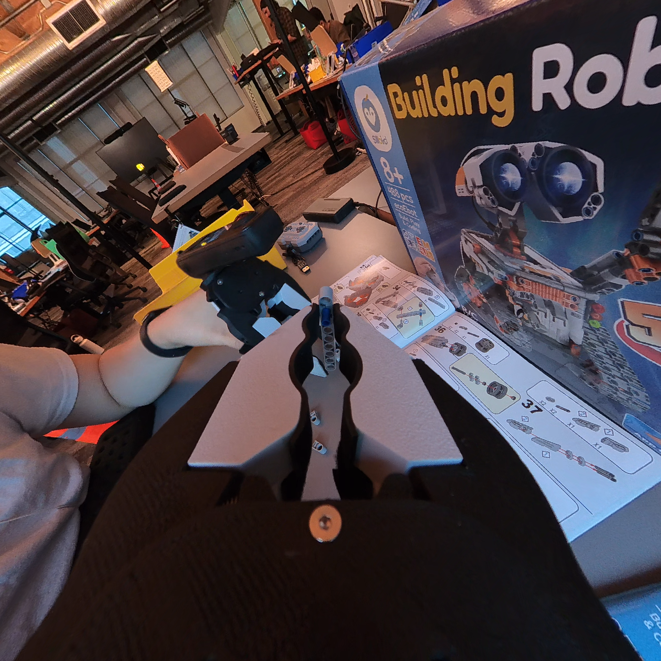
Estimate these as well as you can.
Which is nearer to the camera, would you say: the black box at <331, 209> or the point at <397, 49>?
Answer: point at <397, 49>
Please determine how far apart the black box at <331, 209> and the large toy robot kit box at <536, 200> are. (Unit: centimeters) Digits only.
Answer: 50.3
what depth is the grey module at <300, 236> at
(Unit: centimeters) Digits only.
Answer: 53.6
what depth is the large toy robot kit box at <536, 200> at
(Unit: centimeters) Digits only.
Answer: 12.4
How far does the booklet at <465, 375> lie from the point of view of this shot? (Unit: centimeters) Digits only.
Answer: 24.8
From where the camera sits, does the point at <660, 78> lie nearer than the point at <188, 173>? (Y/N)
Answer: Y
